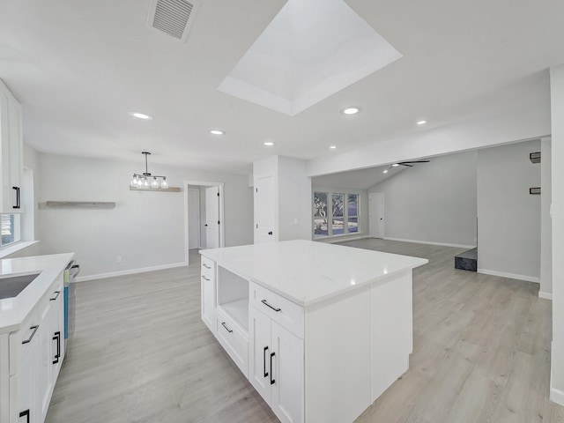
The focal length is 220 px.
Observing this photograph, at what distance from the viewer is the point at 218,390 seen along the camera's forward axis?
1.63 meters

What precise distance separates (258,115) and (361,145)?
79.5 inches

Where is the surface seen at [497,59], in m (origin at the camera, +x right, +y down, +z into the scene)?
(1.41, -1.00, 1.47)

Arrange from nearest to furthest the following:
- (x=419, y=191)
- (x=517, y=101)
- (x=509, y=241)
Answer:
(x=517, y=101)
(x=509, y=241)
(x=419, y=191)

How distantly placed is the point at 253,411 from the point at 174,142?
10.5 ft

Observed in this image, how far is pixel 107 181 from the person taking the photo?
14.4 feet

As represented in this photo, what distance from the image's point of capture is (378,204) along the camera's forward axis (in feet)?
31.3

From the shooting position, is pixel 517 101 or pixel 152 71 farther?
pixel 517 101

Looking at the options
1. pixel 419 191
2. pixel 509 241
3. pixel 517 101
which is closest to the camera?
pixel 517 101

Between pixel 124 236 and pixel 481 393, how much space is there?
18.2 ft

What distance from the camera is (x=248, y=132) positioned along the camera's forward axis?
2809mm

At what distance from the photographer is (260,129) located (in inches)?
107

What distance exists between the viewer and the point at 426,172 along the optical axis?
8031 mm

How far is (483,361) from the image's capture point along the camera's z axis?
6.23ft

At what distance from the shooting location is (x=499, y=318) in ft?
8.59

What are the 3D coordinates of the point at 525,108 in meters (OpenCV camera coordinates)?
(2.42, -1.02, 2.22)

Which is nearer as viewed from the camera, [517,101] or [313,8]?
[313,8]

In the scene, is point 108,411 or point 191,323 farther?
point 191,323

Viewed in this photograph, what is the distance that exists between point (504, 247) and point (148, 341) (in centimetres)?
584

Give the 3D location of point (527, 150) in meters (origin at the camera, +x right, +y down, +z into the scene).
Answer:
(4.30, -1.07, 3.92)

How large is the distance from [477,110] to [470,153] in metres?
6.12

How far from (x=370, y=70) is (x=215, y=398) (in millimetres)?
2556

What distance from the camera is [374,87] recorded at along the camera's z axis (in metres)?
1.79
